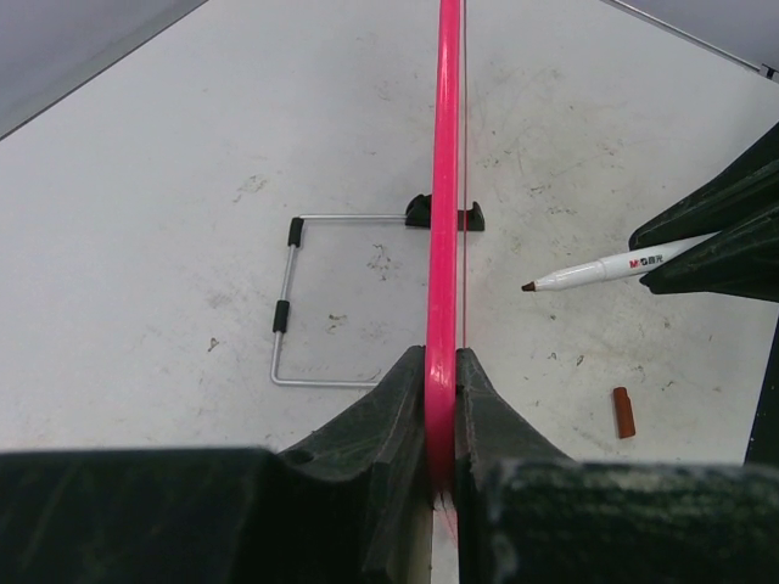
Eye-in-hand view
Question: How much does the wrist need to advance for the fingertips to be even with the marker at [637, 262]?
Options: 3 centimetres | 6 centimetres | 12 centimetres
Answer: 6 centimetres

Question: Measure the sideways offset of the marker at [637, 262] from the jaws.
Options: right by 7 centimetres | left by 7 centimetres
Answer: right by 7 centimetres

